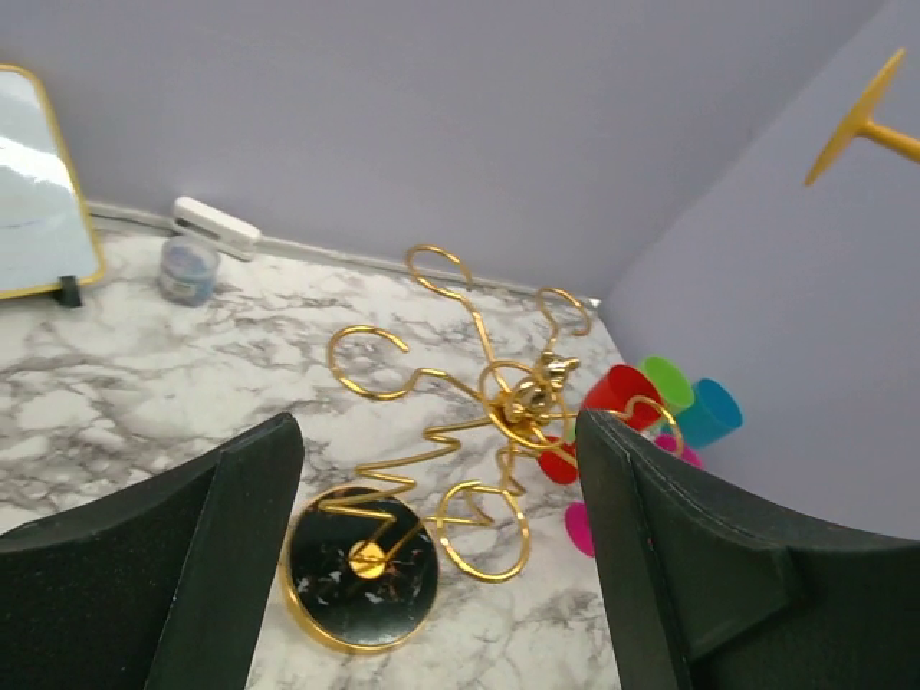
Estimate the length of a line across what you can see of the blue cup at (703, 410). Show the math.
Actual size ≈ 6.7 cm
Edges: (694, 395), (720, 438)
Size in the image = √((720 - 694)² + (438 - 395)²) = 50 px
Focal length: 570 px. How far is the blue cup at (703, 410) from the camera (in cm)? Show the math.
Distance from the camera = focal length × actual size / size in the image = 570 × 6.7 / 50 = 76.4 cm
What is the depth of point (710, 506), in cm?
8.2
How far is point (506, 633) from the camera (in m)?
0.572
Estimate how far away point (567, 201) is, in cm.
89.2
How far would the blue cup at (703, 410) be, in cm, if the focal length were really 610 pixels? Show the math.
Distance from the camera = focal length × actual size / size in the image = 610 × 6.7 / 50 = 81.7 cm
